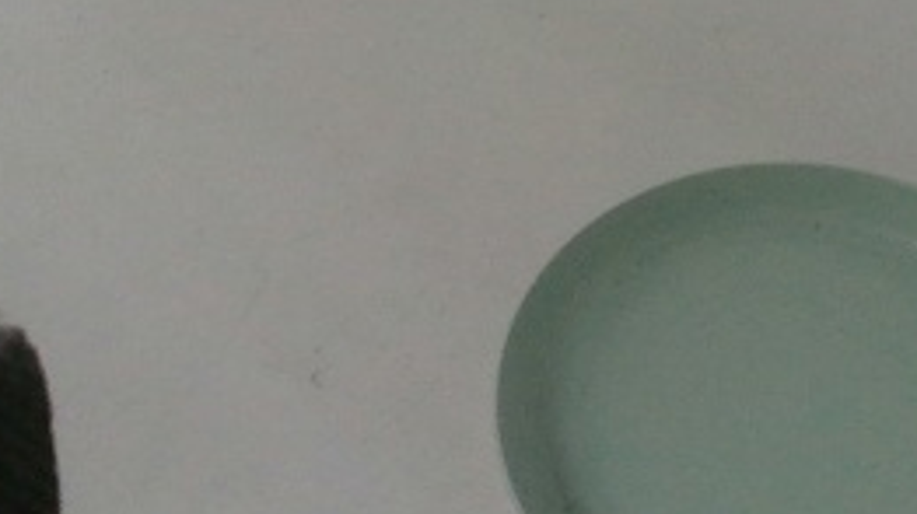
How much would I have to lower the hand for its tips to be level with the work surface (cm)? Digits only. 35.0
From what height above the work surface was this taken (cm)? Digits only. 45.6
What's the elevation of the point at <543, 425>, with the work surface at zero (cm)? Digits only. 0.0
